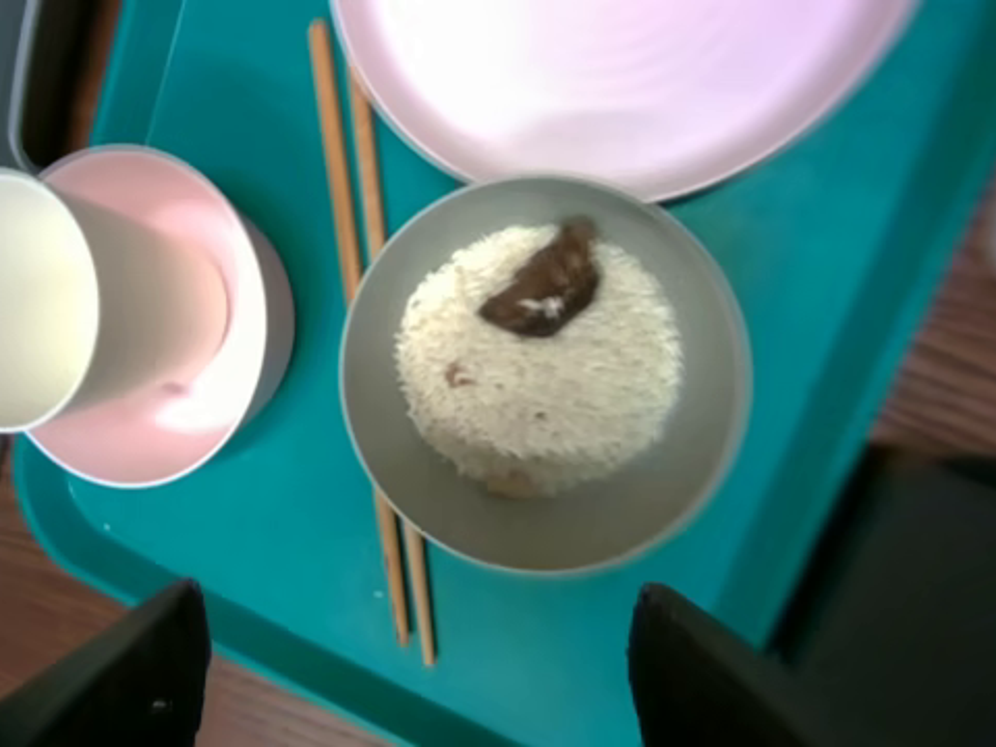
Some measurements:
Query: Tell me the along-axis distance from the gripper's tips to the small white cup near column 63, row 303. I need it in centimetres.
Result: 12.1 cm
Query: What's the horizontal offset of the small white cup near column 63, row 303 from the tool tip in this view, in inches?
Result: left by 4.2 in
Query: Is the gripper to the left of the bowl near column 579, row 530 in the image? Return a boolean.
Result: true
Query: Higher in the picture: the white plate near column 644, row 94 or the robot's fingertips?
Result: the white plate near column 644, row 94
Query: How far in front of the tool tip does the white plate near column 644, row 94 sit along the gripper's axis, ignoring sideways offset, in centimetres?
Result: 16.9 cm
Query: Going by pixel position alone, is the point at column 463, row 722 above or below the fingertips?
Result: below
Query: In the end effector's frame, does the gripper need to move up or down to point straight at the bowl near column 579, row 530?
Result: down
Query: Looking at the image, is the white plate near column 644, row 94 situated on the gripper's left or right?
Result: right
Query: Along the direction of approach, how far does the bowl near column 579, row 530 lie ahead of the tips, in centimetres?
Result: 10.5 cm
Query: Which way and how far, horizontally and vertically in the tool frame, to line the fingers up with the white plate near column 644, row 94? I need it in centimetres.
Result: right by 7.5 cm / up by 6.2 cm
